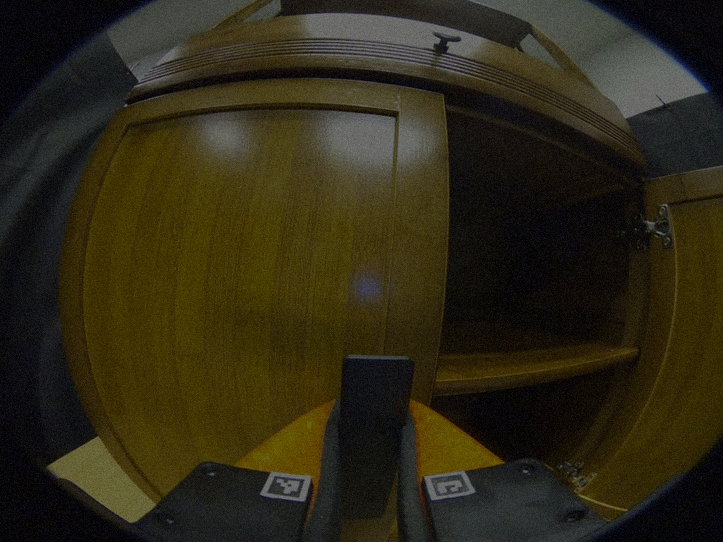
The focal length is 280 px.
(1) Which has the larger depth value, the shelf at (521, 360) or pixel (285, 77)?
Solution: The shelf at (521, 360)
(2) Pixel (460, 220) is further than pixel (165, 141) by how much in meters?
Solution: 0.364 m
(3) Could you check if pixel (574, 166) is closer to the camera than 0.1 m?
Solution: No
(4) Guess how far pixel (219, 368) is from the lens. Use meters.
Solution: 0.132 m
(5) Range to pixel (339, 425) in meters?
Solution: 0.107 m
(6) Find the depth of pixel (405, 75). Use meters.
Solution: 0.150 m
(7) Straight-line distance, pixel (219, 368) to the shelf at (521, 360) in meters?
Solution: 0.221 m
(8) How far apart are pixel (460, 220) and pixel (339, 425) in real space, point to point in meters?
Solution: 0.480 m
